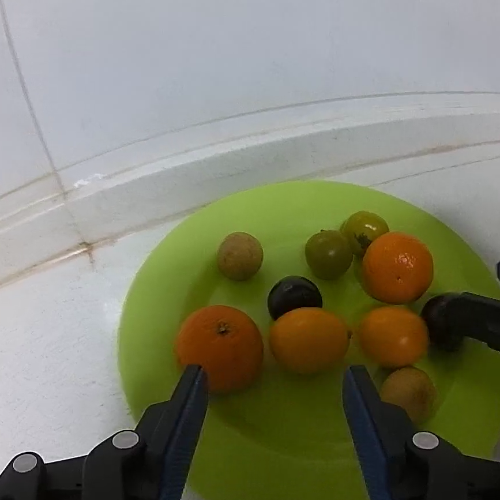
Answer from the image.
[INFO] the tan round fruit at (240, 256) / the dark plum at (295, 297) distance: 42 millimetres
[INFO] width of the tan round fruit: 27 millimetres
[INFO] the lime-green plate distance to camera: 131 millimetres
